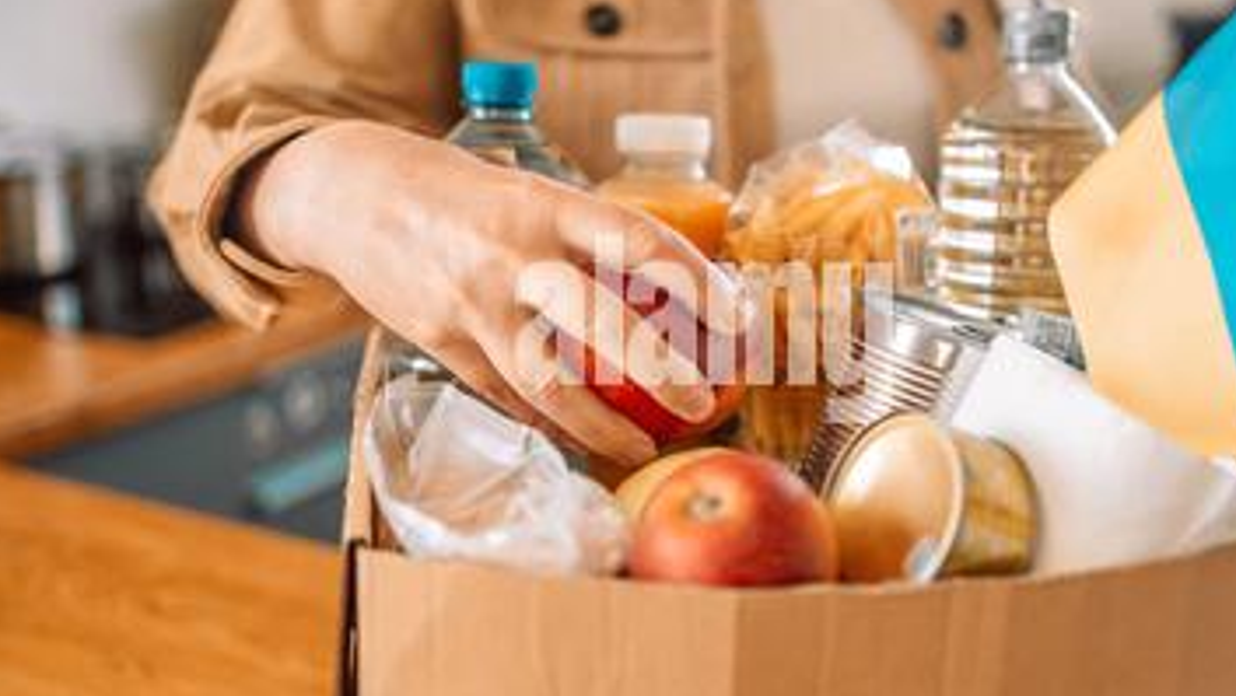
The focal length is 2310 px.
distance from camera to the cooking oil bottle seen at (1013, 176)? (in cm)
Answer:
Approx. 106.6 cm
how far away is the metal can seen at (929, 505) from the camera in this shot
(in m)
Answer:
Approx. 0.835 m
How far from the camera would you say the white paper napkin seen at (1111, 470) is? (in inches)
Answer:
Approx. 33.1 in
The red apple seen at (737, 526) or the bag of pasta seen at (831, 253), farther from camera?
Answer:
The bag of pasta
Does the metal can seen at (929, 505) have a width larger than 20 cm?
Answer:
No
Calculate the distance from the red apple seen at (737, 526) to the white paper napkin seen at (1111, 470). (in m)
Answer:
Approx. 0.142 m
